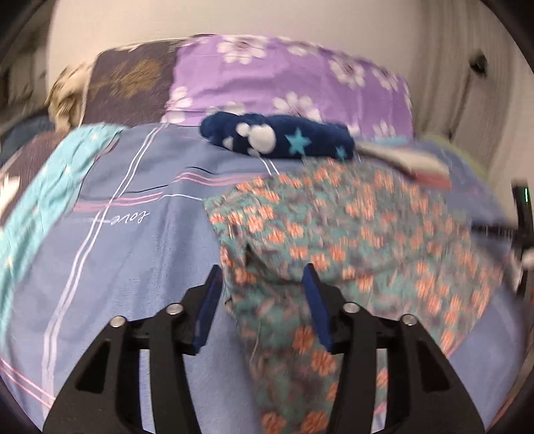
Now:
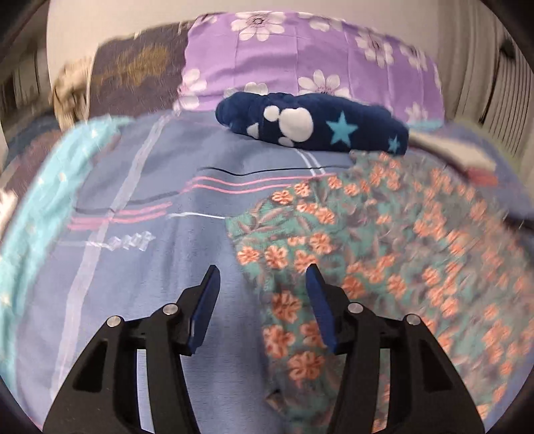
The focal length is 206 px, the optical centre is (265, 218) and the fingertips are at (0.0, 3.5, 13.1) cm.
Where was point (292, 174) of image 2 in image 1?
[254, 175]
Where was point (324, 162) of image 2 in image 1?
[280, 166]
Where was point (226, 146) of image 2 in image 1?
[206, 154]
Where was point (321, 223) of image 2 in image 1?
[269, 202]
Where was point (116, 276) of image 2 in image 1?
[115, 242]
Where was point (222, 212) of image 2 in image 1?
[201, 196]
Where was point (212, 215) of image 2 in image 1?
[194, 197]
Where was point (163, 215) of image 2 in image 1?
[153, 200]
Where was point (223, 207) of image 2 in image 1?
[202, 193]
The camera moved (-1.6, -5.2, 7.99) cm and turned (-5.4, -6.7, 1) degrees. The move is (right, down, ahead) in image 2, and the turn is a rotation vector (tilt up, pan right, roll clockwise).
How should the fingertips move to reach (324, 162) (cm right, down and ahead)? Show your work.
Same point in image 1: (280, 166)
Lens distortion: too large to triangulate
Depth ≈ 29.2 cm
Right of the camera ≈ 8.9 cm
Down from the camera ≈ -8.6 cm
From the fingertips = (right, down, depth) − fingertips = (8.9, -8.6, 29.2) − (0.0, 3.5, 13.1) = (8.9, -12.1, 16.1) cm
Between the fingers? no
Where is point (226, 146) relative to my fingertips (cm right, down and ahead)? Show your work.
Same point in image 1: (206, 154)
Lens distortion: too large to triangulate
Depth ≈ 33.1 cm
Right of the camera ≈ -6.6 cm
Down from the camera ≈ -12.4 cm
From the fingertips = (right, down, depth) − fingertips = (-6.6, -12.4, 33.1) − (0.0, 3.5, 13.1) = (-6.6, -15.9, 20.0) cm
Between the fingers? no
